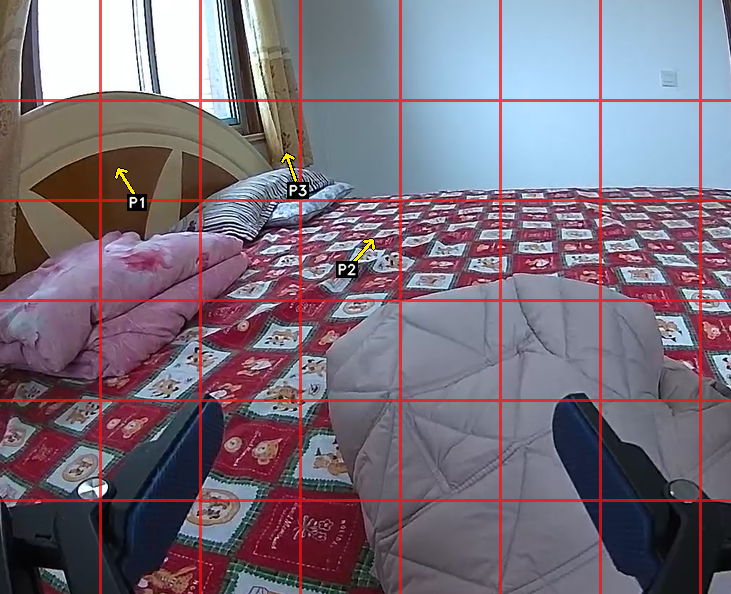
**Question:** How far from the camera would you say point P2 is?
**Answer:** I'd estimate 1064 millimeters.

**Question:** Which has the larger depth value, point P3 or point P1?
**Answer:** Probably point P3.

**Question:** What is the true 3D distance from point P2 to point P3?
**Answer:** I get 1037 millimeters.

